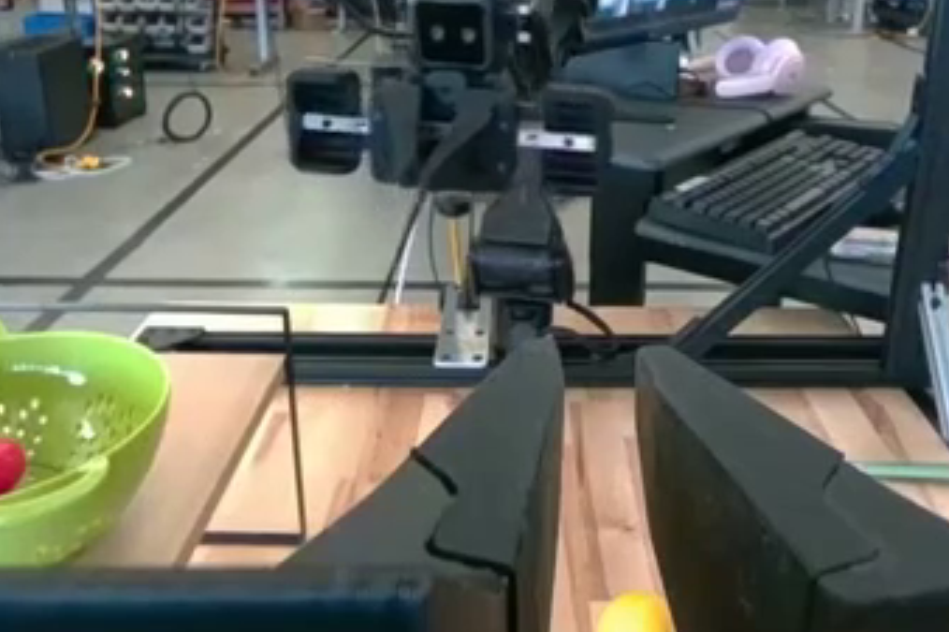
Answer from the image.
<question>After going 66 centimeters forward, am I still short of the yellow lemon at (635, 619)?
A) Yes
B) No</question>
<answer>B) No</answer>
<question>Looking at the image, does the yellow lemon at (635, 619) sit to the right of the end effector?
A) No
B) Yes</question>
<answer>B) Yes</answer>
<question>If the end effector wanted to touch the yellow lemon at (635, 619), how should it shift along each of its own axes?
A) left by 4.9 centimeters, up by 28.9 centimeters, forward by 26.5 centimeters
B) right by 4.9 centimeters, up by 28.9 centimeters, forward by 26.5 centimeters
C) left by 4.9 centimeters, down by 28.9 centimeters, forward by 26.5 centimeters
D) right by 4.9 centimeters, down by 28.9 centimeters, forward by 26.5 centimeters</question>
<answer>D) right by 4.9 centimeters, down by 28.9 centimeters, forward by 26.5 centimeters</answer>
